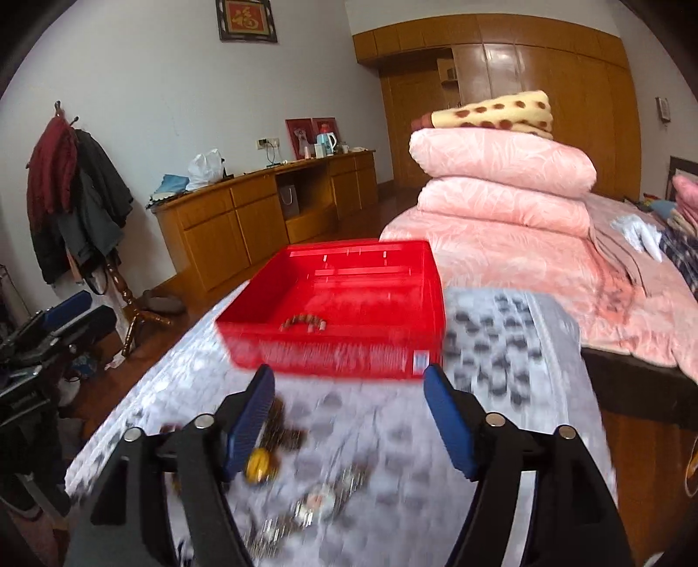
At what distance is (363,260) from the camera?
44.0 centimetres

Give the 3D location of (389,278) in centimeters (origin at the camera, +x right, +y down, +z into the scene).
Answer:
(6.7, -3.1, 43.9)

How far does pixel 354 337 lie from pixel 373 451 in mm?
102

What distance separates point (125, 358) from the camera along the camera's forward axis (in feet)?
3.79

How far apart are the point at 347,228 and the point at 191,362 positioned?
2077mm

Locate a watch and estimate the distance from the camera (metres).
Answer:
(319, 502), 0.162 metres

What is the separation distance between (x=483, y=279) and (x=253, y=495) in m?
0.68

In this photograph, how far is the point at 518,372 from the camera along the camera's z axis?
0.772 ft

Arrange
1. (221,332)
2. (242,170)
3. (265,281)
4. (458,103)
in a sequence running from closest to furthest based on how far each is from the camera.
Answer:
1. (221,332)
2. (265,281)
3. (242,170)
4. (458,103)

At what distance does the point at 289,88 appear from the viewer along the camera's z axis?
2.03 m

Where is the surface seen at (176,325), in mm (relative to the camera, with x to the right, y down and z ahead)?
(-1033, 169, 1360)

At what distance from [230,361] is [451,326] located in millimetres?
287

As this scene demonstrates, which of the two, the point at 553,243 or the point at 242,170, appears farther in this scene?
the point at 242,170

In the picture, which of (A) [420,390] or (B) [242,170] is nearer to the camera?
(A) [420,390]

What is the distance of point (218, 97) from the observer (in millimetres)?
1524

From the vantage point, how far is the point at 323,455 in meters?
0.20

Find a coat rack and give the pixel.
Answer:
[79,188]

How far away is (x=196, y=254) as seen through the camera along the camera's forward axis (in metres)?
1.39

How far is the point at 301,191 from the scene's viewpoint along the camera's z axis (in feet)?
7.61
